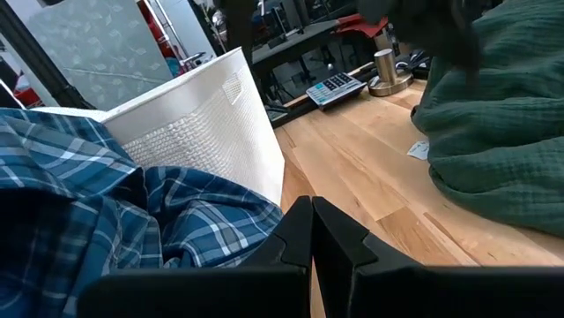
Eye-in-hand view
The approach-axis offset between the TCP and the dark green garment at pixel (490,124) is 0.191 m.
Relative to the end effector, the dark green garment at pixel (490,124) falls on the right.
